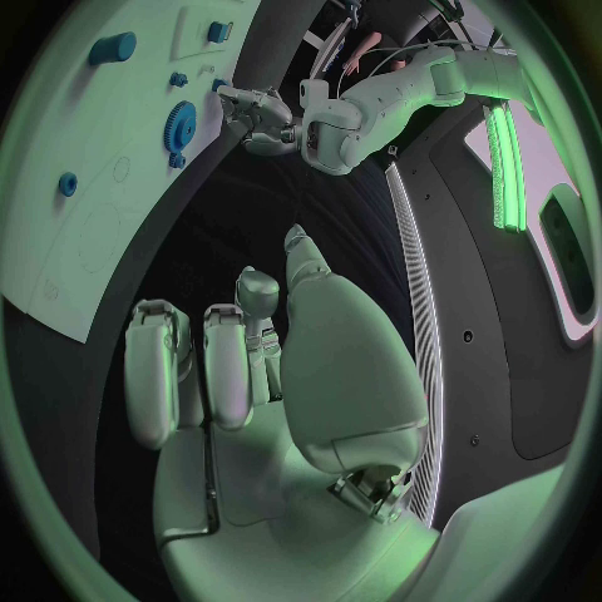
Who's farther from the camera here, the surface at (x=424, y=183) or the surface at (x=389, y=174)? surface at (x=389, y=174)
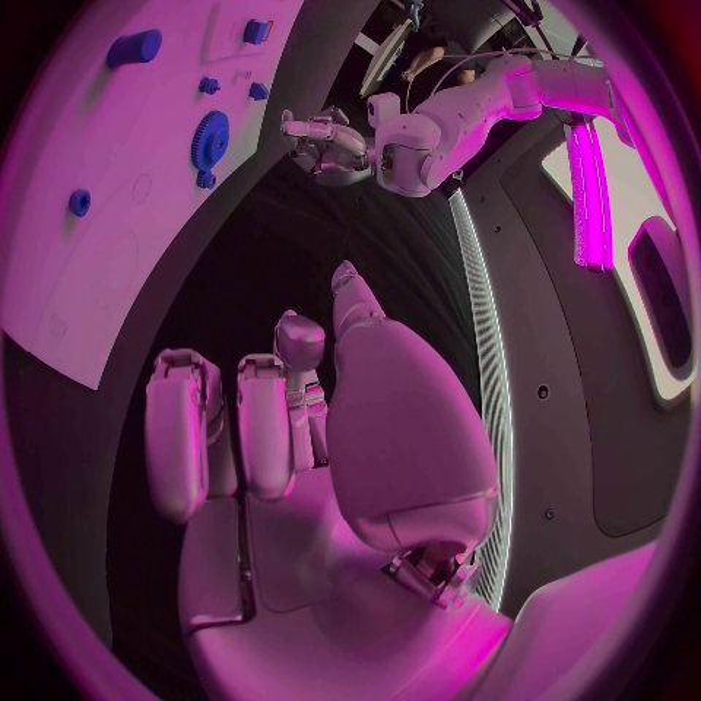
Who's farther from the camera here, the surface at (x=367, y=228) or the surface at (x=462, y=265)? surface at (x=462, y=265)
